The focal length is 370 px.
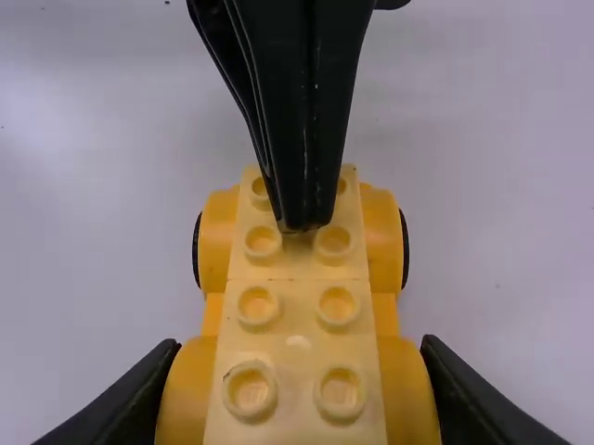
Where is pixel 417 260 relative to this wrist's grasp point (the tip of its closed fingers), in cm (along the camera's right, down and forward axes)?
(4.1, -2.3, 3.3)

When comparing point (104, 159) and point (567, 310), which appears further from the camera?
point (104, 159)

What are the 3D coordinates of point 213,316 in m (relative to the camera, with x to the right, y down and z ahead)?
(-0.022, 0.023, 0.094)

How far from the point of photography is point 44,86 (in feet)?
0.665

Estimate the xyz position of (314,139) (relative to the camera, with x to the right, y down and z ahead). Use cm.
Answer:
(0.3, -1.7, 6.9)

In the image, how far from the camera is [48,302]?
0.403 ft

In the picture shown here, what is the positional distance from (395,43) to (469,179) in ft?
0.375

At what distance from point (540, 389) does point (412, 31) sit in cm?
20.9

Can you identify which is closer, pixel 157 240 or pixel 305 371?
pixel 305 371

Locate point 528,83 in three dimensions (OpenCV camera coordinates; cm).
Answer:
(12.0, -7.5, 18.8)

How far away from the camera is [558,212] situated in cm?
13.8

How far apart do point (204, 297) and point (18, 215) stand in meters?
0.102

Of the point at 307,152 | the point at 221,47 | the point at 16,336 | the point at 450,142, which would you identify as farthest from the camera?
the point at 450,142

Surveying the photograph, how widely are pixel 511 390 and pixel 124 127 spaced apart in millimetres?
190

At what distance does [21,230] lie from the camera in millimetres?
142

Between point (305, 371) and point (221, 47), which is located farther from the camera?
point (221, 47)

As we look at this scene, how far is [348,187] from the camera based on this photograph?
0.312 feet

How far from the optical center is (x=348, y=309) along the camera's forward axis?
79mm

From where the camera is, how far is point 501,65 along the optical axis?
0.654ft

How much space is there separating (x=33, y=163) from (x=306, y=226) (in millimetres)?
155

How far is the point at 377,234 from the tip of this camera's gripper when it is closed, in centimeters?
3.9

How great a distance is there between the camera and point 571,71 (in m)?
0.193

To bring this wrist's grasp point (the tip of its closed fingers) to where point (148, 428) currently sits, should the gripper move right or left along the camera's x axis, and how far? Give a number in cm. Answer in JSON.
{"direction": "left", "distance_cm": 3.0}

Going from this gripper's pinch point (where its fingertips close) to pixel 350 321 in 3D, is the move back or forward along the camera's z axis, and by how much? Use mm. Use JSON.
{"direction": "back", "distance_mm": 21}

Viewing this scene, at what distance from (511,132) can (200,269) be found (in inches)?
5.99

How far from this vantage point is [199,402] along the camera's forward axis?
7.2 cm

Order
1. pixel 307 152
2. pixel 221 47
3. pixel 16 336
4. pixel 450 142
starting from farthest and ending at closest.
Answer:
pixel 450 142 → pixel 16 336 → pixel 221 47 → pixel 307 152
